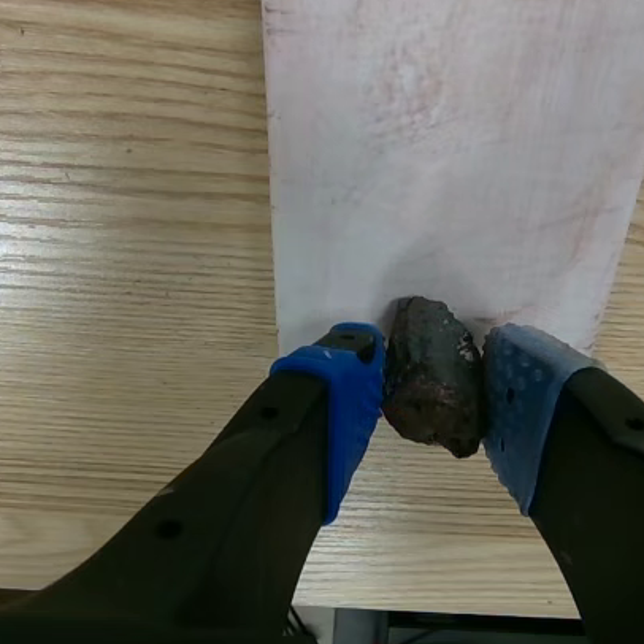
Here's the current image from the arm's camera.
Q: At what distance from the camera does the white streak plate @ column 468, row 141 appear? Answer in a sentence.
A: Judging by eye, the white streak plate @ column 468, row 141 is 100 millimeters from the camera.
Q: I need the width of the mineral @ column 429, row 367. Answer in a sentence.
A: The real-world width of the mineral @ column 429, row 367 is close to 20 millimeters.
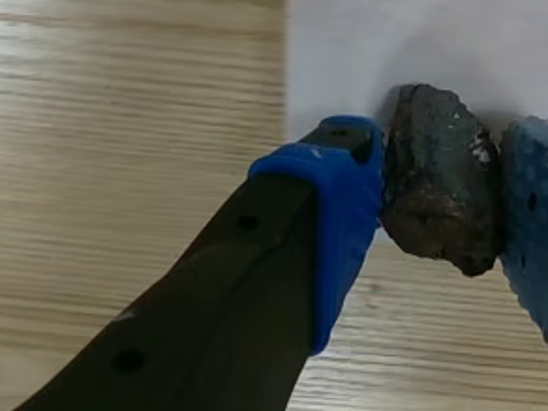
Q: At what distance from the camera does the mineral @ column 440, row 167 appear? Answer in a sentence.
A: Judging by eye, the mineral @ column 440, row 167 is 126 millimeters from the camera.
